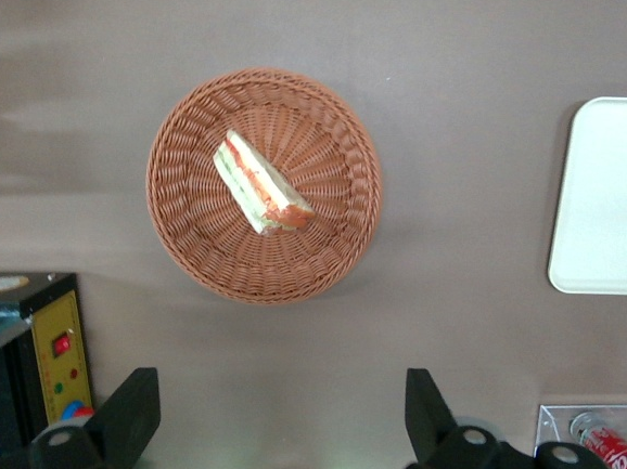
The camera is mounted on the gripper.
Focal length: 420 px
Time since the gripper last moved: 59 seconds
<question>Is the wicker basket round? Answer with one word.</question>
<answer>Yes</answer>
<question>Straight-line distance, the spot at pixel (508, 202) to the cream tray at (612, 196), in meters?</question>
<answer>Roughly 0.139 metres in a straight line.</answer>
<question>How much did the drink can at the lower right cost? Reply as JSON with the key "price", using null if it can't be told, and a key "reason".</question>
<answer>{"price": null, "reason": "The photo doesn't show what the can cost."}</answer>
<question>Checking: how far is the spot at pixel (525, 223) from my camera right now, in meters?</question>
<answer>Roughly 0.578 metres from the viewpoint.</answer>
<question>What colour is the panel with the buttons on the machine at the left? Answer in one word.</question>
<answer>Yellow</answer>
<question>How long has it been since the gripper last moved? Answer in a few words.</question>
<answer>59 seconds</answer>
<question>Out of the sandwich at (259, 183) and the cream tray at (612, 196), which is closer in?</question>
<answer>The sandwich sits closer.</answer>
<question>What's the as-the-crow-flies distance from the spot at pixel (205, 405) to the sandwich at (259, 183), in meters?</question>
<answer>Roughly 0.388 metres.</answer>
